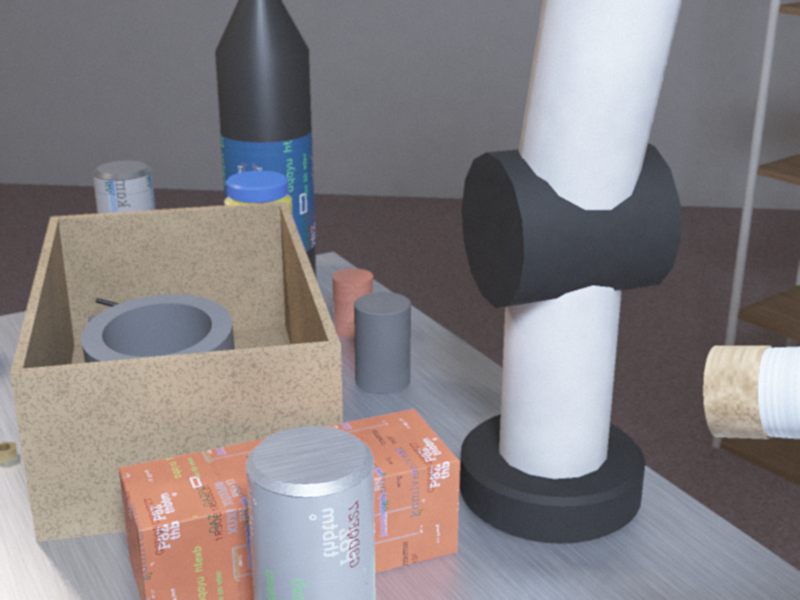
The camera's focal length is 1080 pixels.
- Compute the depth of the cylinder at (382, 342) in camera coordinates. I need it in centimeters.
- 85.7cm
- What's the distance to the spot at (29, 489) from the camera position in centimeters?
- 67.6cm
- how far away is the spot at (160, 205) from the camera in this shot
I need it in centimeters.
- 375.2cm
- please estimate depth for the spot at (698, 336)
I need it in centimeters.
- 276.3cm
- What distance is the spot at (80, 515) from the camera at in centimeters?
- 69.1cm
